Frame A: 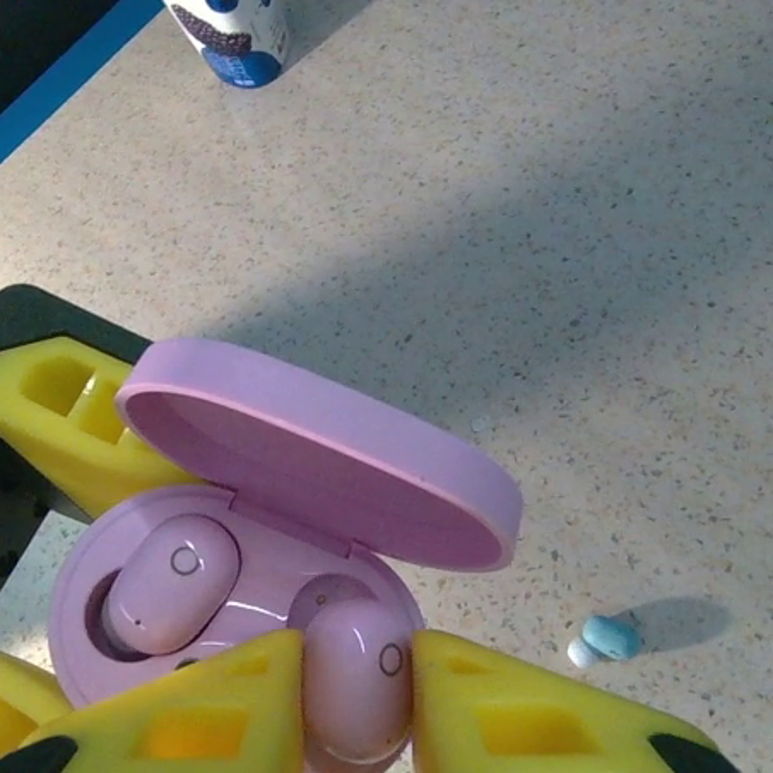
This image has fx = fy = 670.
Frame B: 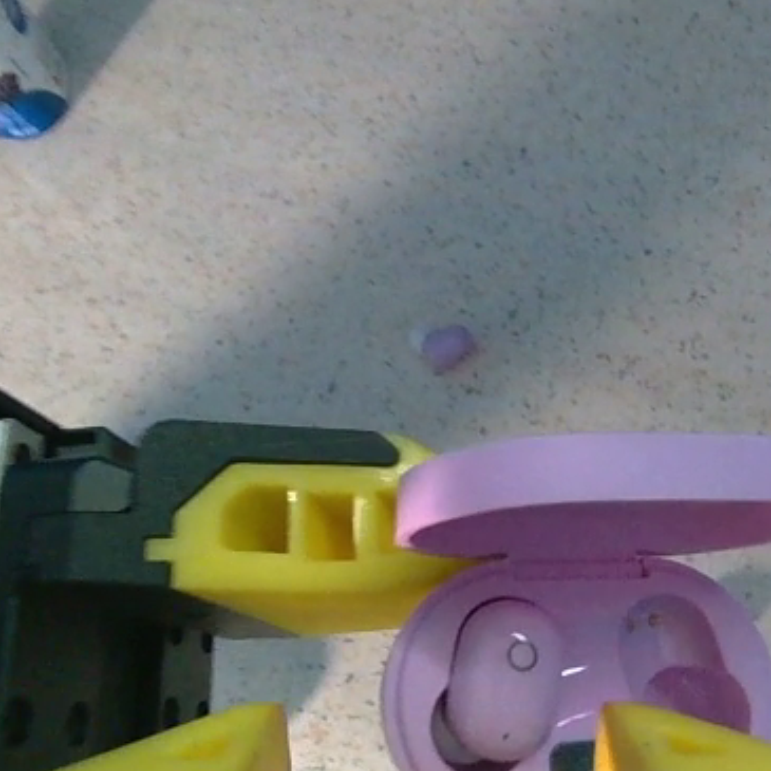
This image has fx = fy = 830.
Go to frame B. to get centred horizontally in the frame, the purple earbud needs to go left.
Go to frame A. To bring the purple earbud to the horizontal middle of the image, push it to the right.
